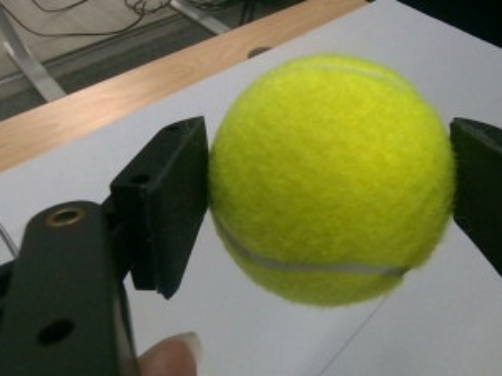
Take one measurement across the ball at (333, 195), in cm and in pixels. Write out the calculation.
True size ~ 5.5 cm
Endpoints: (333, 54), (333, 304)
Apparent size = 304 - 54 = 250 px
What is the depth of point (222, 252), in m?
0.274
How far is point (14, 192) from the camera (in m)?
0.298
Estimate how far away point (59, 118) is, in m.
0.391
